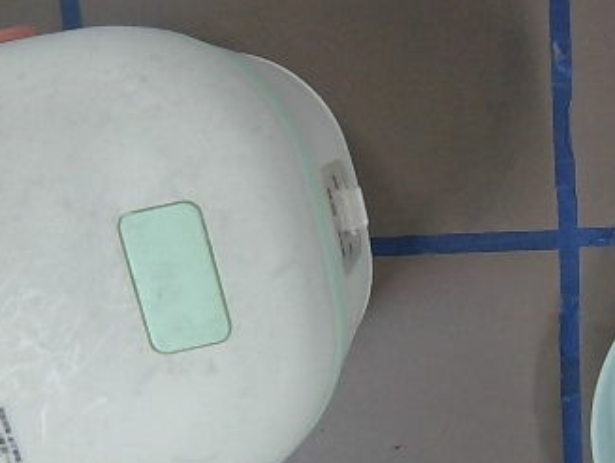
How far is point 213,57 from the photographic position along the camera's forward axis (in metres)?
0.284

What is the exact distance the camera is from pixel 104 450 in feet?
0.941

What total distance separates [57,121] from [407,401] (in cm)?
25.5

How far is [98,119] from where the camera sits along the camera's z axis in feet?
0.891

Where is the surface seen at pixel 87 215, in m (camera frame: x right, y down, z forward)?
(-0.066, -0.005, 0.275)

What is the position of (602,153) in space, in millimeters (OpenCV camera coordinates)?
(146, -39, 417)

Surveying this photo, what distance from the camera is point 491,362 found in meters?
0.446

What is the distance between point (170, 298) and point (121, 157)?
4.5cm

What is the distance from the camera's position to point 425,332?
450 millimetres

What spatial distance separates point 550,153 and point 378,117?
3.45 inches

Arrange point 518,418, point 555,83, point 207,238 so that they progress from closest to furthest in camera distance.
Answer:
point 207,238, point 555,83, point 518,418

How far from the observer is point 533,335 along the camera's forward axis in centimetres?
43.9

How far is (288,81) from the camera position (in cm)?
37.1

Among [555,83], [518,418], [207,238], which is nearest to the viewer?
[207,238]

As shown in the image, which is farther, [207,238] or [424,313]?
[424,313]

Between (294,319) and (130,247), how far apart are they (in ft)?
0.177

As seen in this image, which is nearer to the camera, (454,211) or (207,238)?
(207,238)

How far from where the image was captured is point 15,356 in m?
0.286

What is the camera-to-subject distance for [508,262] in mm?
436

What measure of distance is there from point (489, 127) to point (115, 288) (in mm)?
222

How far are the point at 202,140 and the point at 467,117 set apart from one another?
0.643ft

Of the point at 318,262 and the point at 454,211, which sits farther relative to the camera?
the point at 454,211

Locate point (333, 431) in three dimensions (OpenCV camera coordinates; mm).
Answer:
(14, 108, 469)
